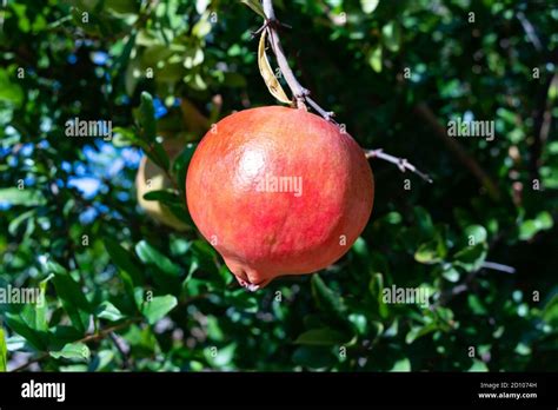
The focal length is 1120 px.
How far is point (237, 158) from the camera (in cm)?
53.1
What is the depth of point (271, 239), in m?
0.529
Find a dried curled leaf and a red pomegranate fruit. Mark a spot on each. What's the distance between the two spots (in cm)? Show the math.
Dried curled leaf: pixel (270, 72), depth ≈ 55.6 cm
Red pomegranate fruit: pixel (278, 193), depth ≈ 52.5 cm
Difference across the image ≈ 6.1 cm
Depth difference = 55.6 - 52.5 = 3.1 cm
Total distance = sqrt(difference across the image^2 + depth difference^2) = sqrt(6.1^2 + 3.1^2) = 6.8 cm
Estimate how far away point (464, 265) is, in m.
0.818
